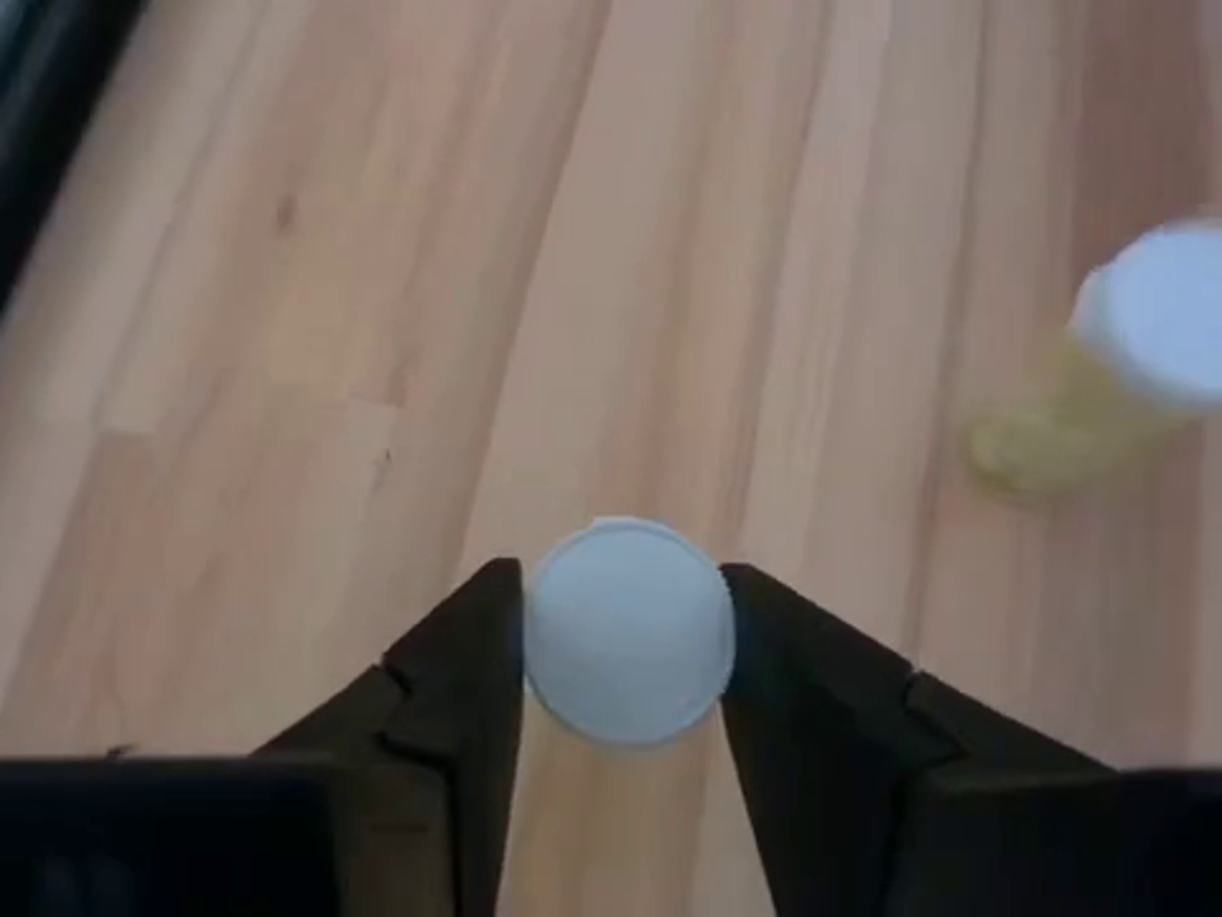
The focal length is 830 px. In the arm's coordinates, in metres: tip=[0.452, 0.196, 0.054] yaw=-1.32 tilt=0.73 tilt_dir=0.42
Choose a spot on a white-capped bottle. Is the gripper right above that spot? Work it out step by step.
White-capped bottle: at (627, 632)
Where the gripper would land: (633, 611)
Error right in the picture ≈ 0.000 m
Error up in the picture ≈ -0.005 m
Picture right, in the arm's axes = (cos(yaw), sin(yaw)) = (cos(-1.32), sin(-1.32)) = (0.248, -0.969)
Picture up, in the arm's axes = (-sin(yaw), cos(yaw)) = (0.969, 0.248)
Move = error right × picture right + error up × picture up = 0.000 × (0.248, -0.969) + (-0.005) × (0.969, 0.248) = (-0.005, -0.001) m
New position = tip + move = (0.452, 0.196) + (-0.005, -0.001) = (0.447, 0.195) m
Length of the move = √((-0.005)² + (-0.001)²) = 0.005 m
Lined up (within 0.02 m)? 0.005 < 0.02, so yes
